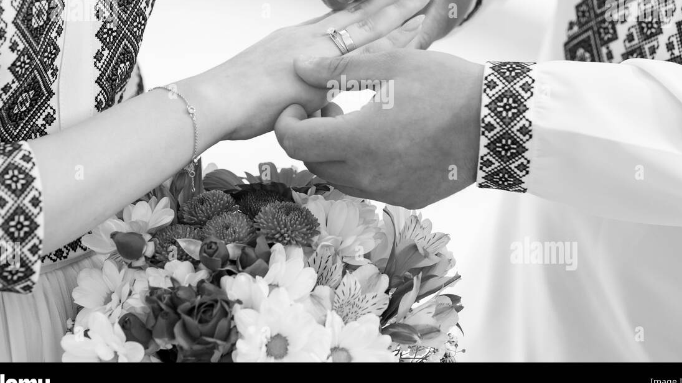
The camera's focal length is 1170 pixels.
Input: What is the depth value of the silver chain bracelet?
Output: About 88cm
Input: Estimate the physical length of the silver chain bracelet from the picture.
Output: About 8cm
